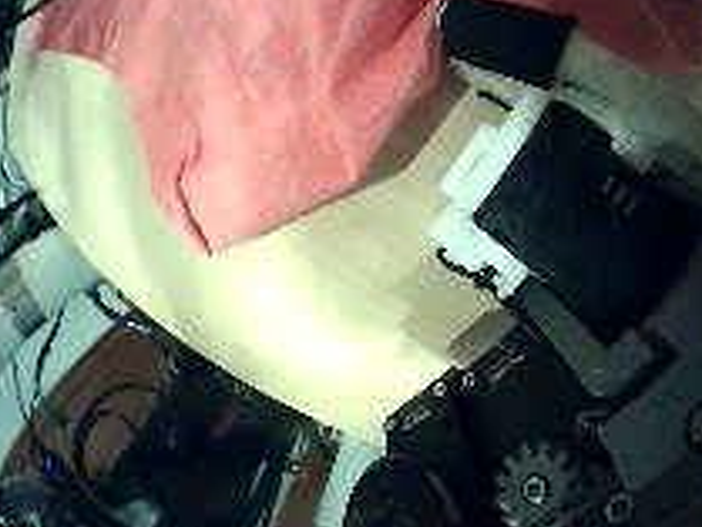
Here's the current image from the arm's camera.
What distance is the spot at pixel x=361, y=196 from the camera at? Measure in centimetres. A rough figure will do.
Around 8 cm.
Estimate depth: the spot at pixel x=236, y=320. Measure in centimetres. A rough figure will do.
I'd say 14 cm.
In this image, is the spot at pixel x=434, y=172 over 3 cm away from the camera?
yes
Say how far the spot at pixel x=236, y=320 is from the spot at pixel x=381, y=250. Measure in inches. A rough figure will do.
roughly 4 in
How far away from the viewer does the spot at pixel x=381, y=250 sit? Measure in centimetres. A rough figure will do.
Approximately 8 cm.
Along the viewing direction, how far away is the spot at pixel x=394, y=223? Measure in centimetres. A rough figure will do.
Close to 8 cm.
